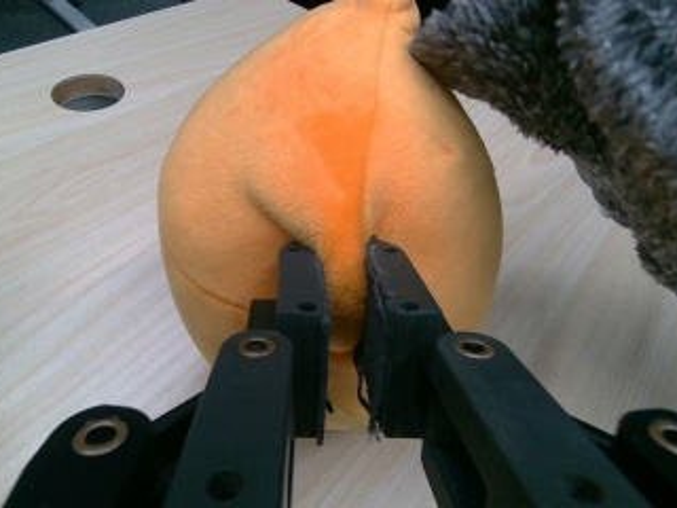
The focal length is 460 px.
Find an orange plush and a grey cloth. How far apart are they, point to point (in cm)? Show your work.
Orange plush: at (326, 153), depth: about 10.2 cm
Grey cloth: at (610, 75), depth: about 11.6 cm
Offset in the image plane: about 7.6 cm
Depth offset = 11.6 - 10.2 = 1.4 cm
Distance = sqrt(offset in the image plane^2 + depth offset^2) = sqrt(7.6^2 + 1.4^2) = 7.7 cm
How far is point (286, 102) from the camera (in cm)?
10.5
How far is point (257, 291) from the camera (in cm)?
10.8
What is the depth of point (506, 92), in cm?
12.0
